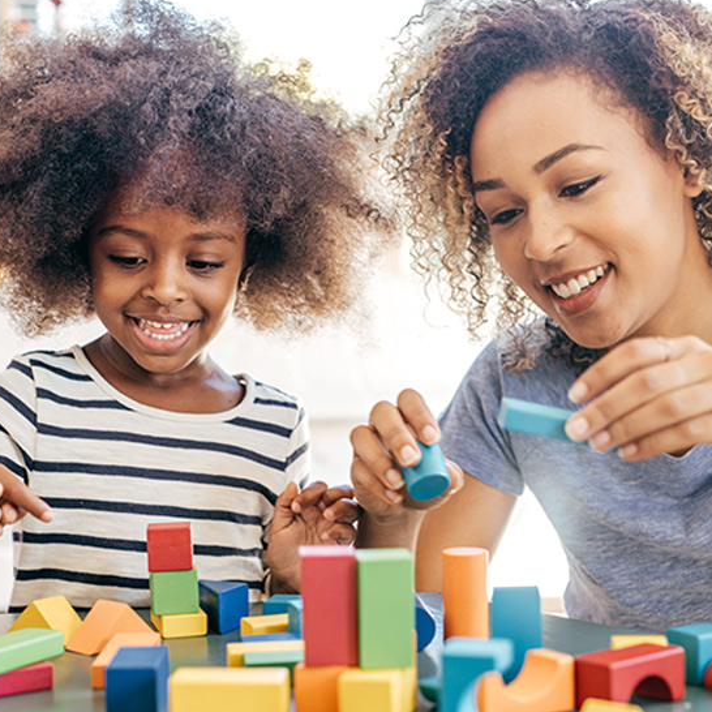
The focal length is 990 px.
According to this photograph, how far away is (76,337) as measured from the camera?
108 inches

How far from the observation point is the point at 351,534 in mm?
1070

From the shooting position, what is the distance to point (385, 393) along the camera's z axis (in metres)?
3.00

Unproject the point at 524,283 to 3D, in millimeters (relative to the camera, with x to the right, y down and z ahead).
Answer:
(187, -80, 1092)

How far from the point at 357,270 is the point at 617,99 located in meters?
0.49

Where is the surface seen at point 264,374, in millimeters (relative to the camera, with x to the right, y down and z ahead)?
(-271, 56, 2906)

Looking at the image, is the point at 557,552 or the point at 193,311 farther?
the point at 557,552

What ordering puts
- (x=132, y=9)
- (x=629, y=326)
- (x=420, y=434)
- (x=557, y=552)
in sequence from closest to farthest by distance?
(x=420, y=434) < (x=629, y=326) < (x=132, y=9) < (x=557, y=552)

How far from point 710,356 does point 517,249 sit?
33 cm

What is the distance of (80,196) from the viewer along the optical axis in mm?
1204

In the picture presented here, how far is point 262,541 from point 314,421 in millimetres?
1691

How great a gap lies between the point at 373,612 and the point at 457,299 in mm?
746

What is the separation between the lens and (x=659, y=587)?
1102 mm

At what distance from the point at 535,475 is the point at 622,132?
0.42 m

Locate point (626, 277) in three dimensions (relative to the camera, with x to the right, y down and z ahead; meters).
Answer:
(0.28, -0.08, 1.03)

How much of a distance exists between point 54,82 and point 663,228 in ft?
2.39

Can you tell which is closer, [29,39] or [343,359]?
[29,39]

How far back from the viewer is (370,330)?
4.86ft

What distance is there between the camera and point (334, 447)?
9.41 feet

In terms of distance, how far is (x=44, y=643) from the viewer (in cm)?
73

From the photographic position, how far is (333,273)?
1.40 m

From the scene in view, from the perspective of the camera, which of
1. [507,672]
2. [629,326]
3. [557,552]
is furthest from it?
[557,552]

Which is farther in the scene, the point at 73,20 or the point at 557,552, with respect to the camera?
the point at 557,552
